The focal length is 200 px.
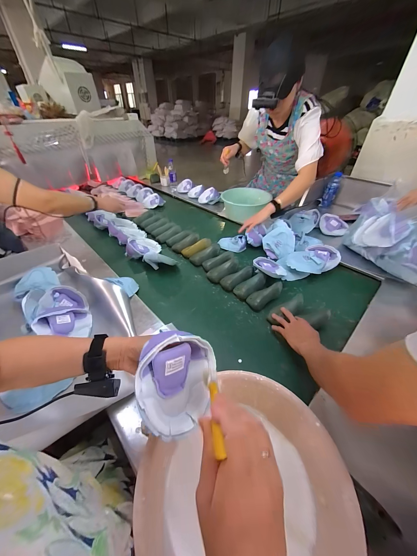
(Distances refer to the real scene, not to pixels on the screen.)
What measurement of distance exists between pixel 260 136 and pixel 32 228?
137.8cm

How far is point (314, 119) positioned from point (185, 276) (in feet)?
3.026

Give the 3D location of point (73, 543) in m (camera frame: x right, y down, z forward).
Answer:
(-0.117, 0.230, 0.175)

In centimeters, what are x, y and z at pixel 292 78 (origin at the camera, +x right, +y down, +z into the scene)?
(32.5, -77.5, 78.6)

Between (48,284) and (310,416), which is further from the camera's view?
(48,284)

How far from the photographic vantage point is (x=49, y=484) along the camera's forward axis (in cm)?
21.1

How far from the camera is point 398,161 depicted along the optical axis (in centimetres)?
124.3

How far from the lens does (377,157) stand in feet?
4.199

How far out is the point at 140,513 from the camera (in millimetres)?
274

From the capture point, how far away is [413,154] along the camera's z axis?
118.3cm

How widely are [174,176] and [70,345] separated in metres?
1.682

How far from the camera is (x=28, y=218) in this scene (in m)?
1.089

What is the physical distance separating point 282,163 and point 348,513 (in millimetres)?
1387

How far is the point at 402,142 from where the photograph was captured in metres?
1.165

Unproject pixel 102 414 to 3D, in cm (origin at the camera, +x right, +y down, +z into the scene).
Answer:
(-28.1, 36.2, 53.6)

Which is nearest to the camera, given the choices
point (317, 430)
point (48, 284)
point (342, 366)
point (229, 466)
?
point (229, 466)

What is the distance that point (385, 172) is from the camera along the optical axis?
1.316 metres

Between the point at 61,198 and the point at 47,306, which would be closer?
the point at 47,306

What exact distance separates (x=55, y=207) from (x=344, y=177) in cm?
169.6

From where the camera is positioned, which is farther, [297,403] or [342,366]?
[297,403]

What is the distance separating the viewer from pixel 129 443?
42.3 centimetres

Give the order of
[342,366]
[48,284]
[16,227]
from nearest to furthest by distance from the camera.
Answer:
1. [342,366]
2. [48,284]
3. [16,227]

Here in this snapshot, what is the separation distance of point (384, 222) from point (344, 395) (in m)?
0.867
